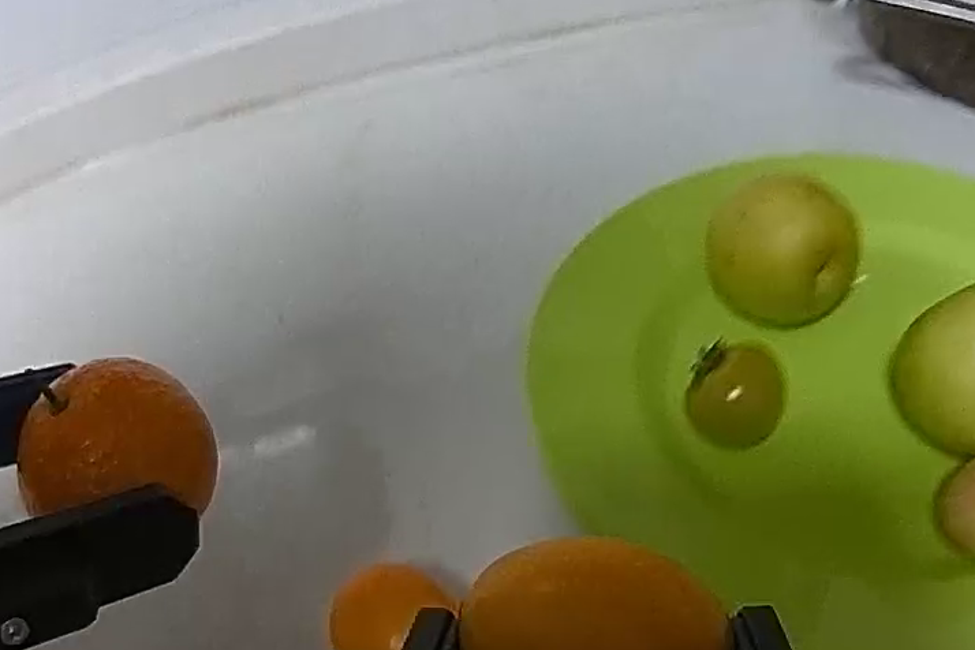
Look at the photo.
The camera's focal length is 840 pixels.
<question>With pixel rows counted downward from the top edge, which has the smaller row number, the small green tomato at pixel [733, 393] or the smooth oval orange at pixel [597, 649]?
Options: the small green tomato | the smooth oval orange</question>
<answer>the small green tomato</answer>
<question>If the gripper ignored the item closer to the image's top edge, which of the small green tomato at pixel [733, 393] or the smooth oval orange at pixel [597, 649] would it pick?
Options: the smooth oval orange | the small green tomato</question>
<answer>the smooth oval orange</answer>
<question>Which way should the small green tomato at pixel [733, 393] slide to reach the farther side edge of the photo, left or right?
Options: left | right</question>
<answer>left</answer>
